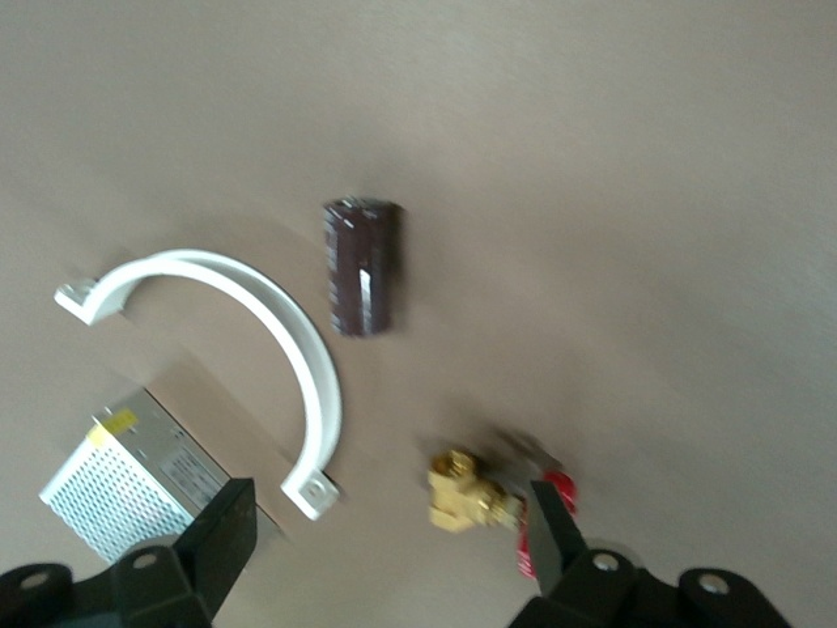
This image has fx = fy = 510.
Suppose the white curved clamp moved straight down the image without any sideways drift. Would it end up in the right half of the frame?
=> no
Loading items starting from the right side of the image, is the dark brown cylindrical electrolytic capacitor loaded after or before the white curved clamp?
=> before
